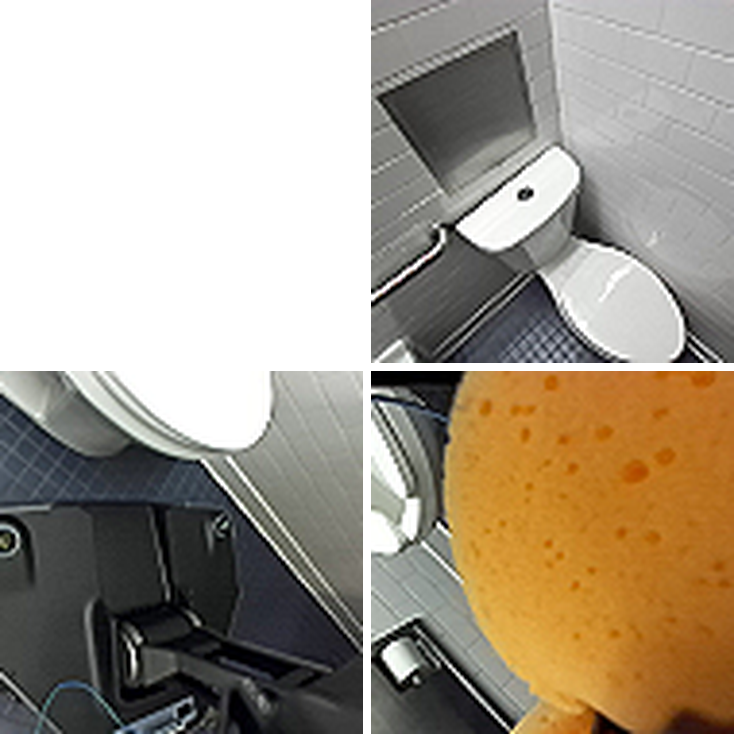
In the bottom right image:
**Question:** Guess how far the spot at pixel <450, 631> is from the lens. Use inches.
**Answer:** approx. 43.9 in

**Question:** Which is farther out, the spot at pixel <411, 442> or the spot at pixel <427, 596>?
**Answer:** the spot at pixel <427, 596>

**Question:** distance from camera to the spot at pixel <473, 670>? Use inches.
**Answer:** approx. 41.7 in

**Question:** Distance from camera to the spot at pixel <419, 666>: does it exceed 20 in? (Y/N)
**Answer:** Y

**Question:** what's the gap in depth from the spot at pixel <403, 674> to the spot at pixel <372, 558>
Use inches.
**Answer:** approx. 10.8 in

